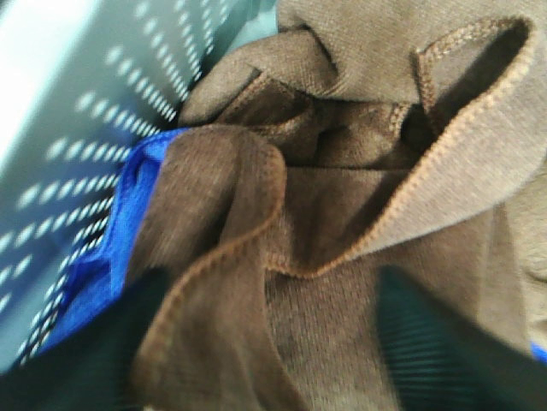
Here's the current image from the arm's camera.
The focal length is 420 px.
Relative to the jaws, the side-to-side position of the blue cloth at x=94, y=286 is 2.3 in to the left.
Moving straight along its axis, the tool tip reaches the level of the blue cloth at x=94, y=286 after 0.8 in.
